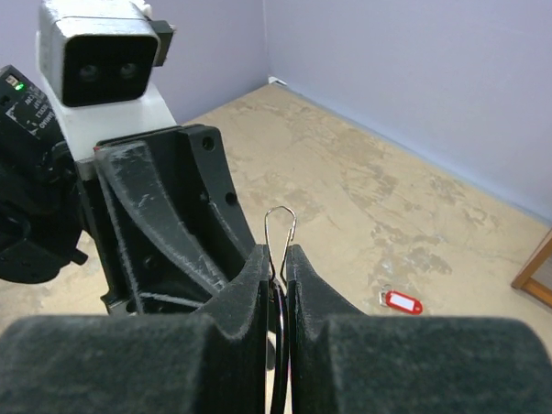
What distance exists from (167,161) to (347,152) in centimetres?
55.6

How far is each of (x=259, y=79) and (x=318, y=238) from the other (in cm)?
55.0

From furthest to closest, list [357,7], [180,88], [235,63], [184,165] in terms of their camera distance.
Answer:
[235,63] > [180,88] > [357,7] > [184,165]

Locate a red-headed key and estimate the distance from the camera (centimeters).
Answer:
(402,303), 46.6 centimeters

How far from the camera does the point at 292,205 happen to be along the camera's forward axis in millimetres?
607

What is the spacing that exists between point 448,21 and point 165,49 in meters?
0.537

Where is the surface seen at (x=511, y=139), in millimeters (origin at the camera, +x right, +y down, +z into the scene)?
(376, -108, 565)

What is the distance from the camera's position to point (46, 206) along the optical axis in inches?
8.97

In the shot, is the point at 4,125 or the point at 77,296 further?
the point at 77,296

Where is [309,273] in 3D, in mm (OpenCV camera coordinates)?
(10, 20, 108)

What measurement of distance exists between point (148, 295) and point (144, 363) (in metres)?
0.165

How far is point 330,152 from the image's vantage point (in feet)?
2.301

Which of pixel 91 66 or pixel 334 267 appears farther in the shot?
pixel 334 267

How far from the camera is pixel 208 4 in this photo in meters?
0.743

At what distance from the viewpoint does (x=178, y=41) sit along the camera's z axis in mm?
739

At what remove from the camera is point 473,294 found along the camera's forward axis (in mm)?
473

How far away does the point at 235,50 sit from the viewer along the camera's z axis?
84.3 centimetres

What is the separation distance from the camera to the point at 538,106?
51.2 centimetres
